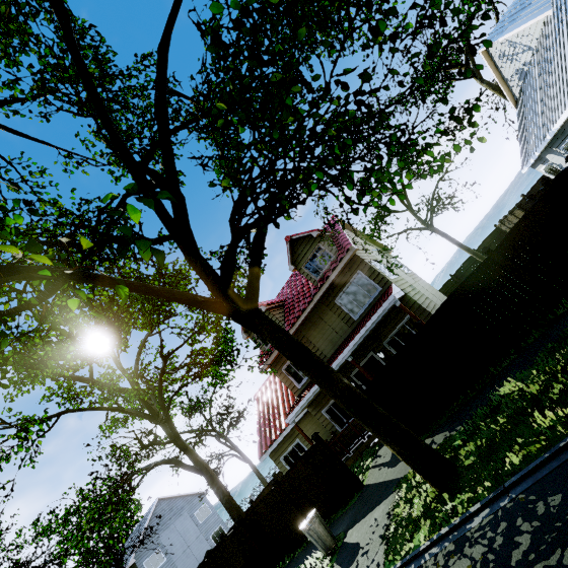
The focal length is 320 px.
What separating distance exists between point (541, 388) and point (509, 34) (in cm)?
1895

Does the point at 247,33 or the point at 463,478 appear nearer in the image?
the point at 247,33

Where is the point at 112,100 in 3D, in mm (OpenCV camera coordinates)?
(-6940, -7440, 13053)

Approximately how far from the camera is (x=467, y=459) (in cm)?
647

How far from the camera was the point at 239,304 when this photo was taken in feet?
26.2

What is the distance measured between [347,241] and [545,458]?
11.9 m

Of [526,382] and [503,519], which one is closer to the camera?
[503,519]

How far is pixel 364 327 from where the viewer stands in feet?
44.0

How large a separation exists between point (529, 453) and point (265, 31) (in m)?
10.5

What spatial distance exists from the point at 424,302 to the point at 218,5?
14310 mm

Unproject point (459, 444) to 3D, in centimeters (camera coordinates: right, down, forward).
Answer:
(381, 345, 705)

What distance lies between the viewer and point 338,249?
1603 cm

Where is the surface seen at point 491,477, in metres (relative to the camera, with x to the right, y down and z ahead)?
(3.38, 3.13, 5.31)

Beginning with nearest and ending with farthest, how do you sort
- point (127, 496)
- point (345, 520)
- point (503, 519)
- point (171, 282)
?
point (503, 519) → point (345, 520) → point (171, 282) → point (127, 496)

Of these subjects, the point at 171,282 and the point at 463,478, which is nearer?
the point at 463,478

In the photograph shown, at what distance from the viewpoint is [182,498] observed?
40473mm

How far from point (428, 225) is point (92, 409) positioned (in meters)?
25.5

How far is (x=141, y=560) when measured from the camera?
33.9m

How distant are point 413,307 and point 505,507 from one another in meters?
10.2

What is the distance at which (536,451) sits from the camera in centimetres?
482

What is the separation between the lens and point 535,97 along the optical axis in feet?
55.9

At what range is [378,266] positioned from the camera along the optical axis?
1639 cm

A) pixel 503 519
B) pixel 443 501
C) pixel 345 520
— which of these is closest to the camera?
pixel 503 519
